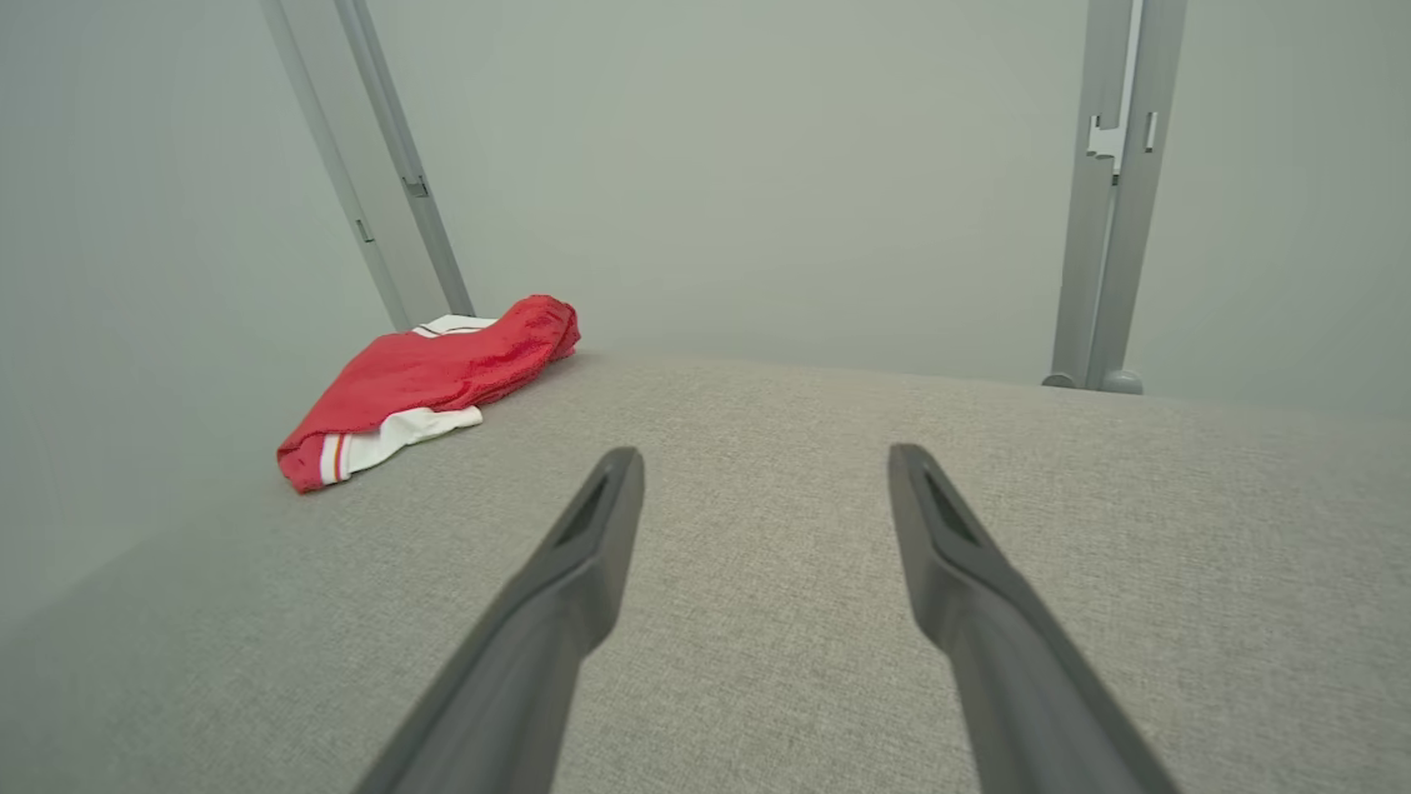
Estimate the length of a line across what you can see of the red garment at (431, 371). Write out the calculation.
Physical size ≈ 23.4 cm
Opposite edges: (279, 447), (568, 304)
Size in pixels = √((568 - 279)² + (447 - 304)²) = 322 px
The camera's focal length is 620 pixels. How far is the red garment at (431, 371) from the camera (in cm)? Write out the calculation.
Depth = focal length · physical size / size in pixels = 620 · 23.4 / 322 = 45.1 cm
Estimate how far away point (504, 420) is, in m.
0.451
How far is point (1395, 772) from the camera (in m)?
0.171
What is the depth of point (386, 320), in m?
0.923
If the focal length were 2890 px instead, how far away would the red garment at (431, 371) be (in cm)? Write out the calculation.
Depth = focal length · physical size / size in pixels = 2890 · 23.4 / 322 = 210.0 cm
